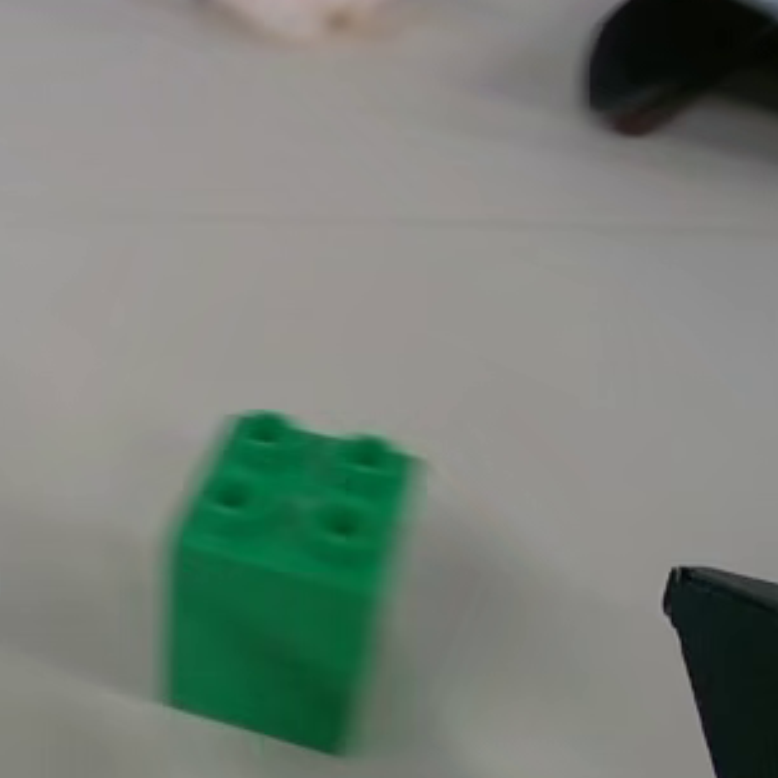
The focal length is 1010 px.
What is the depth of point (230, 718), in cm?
15.4
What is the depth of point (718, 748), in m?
0.09
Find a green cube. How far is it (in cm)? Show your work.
Position in the image: (291, 530)
Endpoints: (242, 726), (312, 437)
Span in pixels = sqrt((312 - 242)^2 + (726 - 437)^2) = 297 px
Real span: about 4.5 cm
Distance from the camera = focal length * real span / span in pixels = 1010 * 4.5 / 297 = 15.3 cm
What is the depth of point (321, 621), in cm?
13.8
